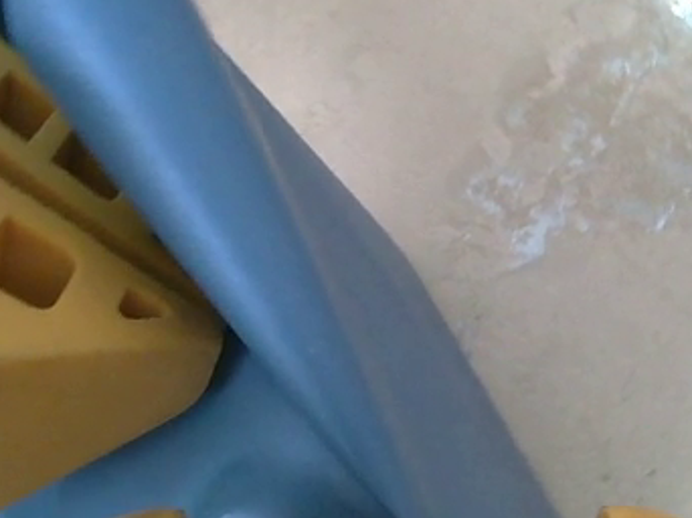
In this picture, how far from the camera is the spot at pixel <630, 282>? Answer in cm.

around 24.9 centimetres

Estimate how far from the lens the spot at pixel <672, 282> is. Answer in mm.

around 244 millimetres

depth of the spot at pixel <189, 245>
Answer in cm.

around 8.8 centimetres

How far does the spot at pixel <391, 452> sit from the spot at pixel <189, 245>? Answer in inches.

around 1.3 inches

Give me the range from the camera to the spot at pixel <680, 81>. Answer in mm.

around 270 millimetres

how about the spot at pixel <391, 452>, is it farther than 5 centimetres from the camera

yes

